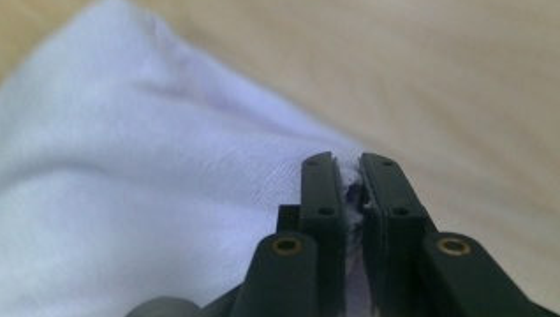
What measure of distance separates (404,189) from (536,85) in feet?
0.329

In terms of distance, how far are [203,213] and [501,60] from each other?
5.41 inches

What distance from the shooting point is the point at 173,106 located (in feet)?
0.593

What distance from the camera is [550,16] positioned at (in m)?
0.156

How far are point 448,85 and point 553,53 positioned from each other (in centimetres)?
4.5

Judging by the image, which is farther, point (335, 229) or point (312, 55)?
point (312, 55)

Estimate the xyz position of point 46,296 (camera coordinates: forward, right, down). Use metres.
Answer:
(0.155, -0.090, 0.054)

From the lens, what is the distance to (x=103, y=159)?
178mm

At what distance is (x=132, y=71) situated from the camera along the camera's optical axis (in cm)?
19.3

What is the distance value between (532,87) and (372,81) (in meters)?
0.064

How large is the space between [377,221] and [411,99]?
3.68 inches

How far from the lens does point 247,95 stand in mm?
179

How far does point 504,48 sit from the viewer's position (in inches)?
6.12

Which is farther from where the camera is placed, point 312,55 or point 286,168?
point 312,55

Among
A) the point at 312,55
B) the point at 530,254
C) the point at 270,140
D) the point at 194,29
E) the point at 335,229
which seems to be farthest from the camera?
the point at 194,29

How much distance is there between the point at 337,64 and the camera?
177mm

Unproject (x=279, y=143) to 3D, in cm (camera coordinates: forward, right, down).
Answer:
(15.0, 0.0, -0.6)

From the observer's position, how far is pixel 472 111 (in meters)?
0.147

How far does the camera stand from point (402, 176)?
0.299 ft

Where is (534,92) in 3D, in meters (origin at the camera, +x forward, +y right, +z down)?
(0.142, 0.100, -0.026)

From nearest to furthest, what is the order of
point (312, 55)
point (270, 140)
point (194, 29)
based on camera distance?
point (270, 140)
point (312, 55)
point (194, 29)

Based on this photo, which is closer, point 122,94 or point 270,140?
point 270,140

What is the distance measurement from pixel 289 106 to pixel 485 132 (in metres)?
0.081
